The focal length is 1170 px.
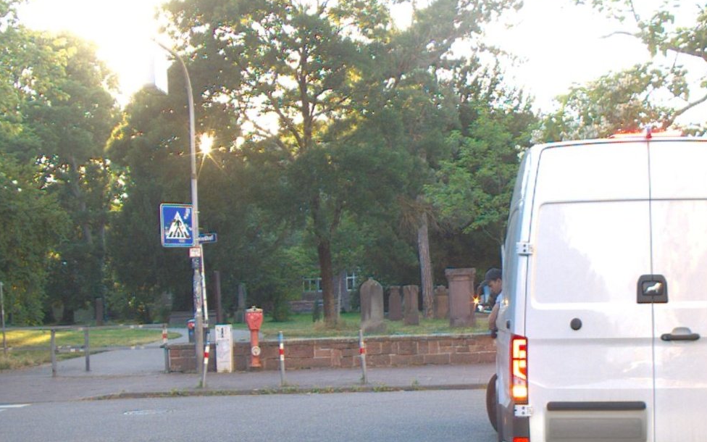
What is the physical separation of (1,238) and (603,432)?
3105 cm

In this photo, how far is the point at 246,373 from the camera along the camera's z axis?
23902 mm

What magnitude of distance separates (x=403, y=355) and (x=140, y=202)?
148ft

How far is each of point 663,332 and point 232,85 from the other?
111 feet

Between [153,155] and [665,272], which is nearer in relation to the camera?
[665,272]

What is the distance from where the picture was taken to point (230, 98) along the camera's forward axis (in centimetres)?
4054

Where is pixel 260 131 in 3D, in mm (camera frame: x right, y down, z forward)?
(-3277, -2993, 41734)

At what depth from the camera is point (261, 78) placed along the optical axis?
40.9 m

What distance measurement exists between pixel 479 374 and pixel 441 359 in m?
2.30

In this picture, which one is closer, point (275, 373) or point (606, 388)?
point (606, 388)

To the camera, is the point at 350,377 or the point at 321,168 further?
the point at 321,168

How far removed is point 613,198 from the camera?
7.74 metres

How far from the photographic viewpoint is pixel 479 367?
23.0 metres

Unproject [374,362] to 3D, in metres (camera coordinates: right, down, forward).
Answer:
(0.44, 2.82, 24.25)

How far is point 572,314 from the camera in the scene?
7.69m

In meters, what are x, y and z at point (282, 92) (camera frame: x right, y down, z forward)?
(-2.42, -4.20, 40.73)

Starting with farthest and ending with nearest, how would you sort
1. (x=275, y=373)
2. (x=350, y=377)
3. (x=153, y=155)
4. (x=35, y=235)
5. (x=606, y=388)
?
(x=153, y=155)
(x=35, y=235)
(x=275, y=373)
(x=350, y=377)
(x=606, y=388)

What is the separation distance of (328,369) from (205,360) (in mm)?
3468

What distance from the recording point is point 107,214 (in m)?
80.3

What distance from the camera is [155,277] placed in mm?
67963

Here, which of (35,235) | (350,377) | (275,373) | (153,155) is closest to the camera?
(350,377)

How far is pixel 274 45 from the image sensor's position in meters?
40.3

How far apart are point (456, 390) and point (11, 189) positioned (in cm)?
2160
